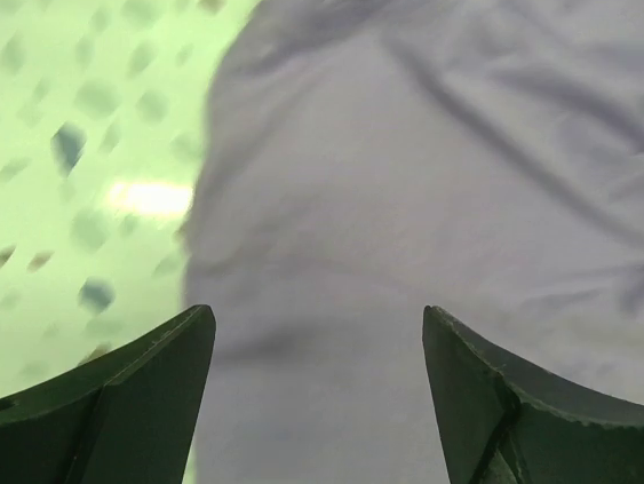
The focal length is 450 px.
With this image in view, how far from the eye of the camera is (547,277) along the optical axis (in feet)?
0.771

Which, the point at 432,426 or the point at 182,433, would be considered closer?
the point at 182,433

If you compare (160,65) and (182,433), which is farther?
(160,65)

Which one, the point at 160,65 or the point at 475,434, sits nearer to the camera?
the point at 475,434

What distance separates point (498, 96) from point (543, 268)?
3.79 inches

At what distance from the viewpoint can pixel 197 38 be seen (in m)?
0.231

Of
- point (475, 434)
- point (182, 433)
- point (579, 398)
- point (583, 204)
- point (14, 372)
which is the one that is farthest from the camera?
point (583, 204)

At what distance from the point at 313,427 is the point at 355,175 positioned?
129 millimetres

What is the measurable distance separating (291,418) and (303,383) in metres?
0.018

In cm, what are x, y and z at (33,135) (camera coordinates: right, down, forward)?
(-14.0, -5.2, 22.1)

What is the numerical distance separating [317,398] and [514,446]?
16.1 centimetres

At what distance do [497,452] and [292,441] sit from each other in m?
0.160

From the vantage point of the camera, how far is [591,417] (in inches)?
2.37

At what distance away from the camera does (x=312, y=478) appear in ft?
0.726

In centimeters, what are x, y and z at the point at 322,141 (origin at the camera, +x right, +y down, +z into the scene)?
(0.0, -5.2, 23.2)

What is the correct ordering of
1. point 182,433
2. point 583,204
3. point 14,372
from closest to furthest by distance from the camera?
point 182,433, point 14,372, point 583,204

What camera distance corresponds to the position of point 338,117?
0.233 metres

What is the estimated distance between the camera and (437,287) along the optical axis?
232 millimetres

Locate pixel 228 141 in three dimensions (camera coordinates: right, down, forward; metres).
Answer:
(-0.047, -0.051, 0.228)

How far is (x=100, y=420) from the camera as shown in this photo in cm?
7.9

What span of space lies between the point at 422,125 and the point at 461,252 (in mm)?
71

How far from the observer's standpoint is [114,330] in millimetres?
218

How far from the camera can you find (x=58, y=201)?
220mm
